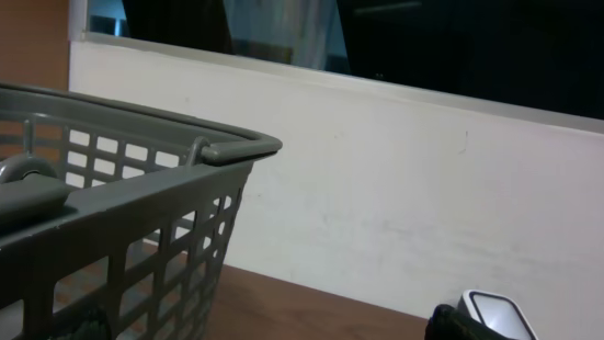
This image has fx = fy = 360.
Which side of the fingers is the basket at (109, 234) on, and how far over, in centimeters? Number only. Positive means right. -4.4
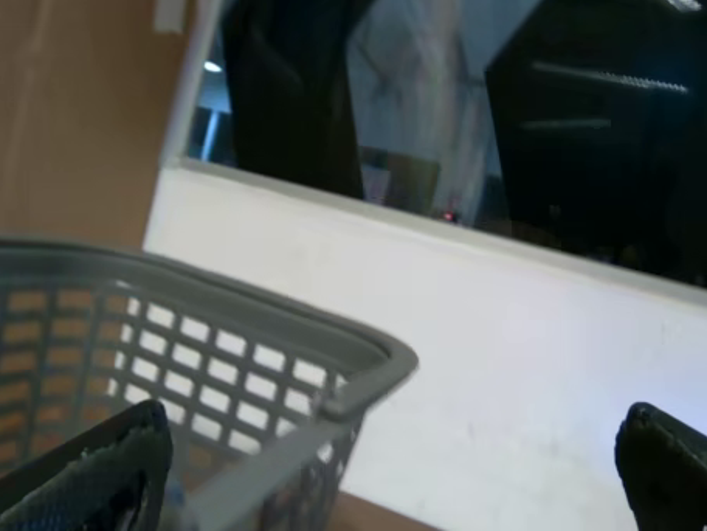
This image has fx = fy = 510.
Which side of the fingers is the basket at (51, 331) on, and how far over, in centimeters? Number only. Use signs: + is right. -25.8
